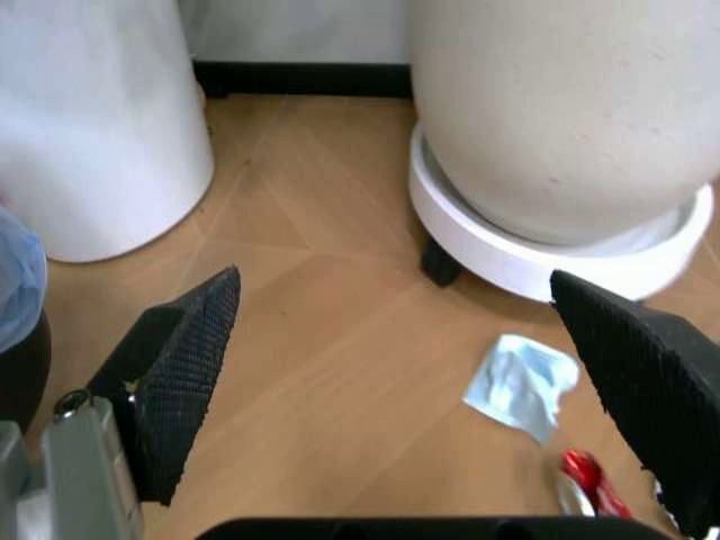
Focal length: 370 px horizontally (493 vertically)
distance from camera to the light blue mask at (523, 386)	17 in
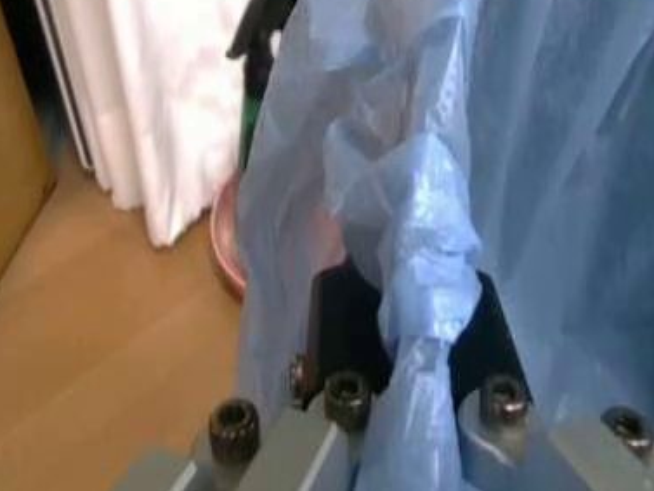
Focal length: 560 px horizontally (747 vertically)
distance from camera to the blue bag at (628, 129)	8 in
